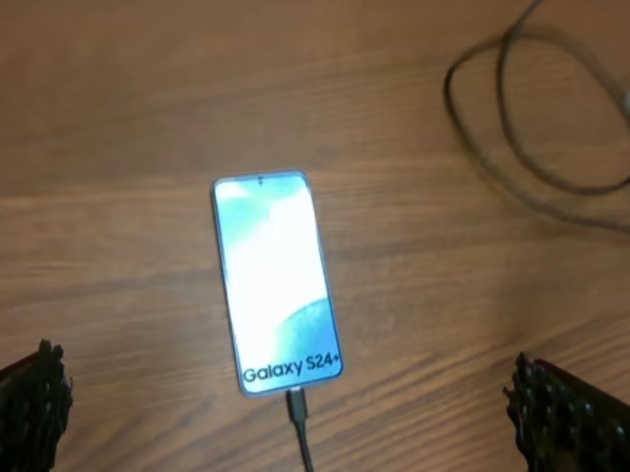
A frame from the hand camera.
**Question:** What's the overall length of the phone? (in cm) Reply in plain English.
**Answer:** From one end to the other, the phone is roughly 15.9 centimetres.

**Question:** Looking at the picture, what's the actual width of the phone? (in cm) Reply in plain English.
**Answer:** In reality, the phone is 7.5 centimetres wide.

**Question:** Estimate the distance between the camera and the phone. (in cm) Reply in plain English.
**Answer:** The z-distance from the camera to the phone is 34.3 centimetres.

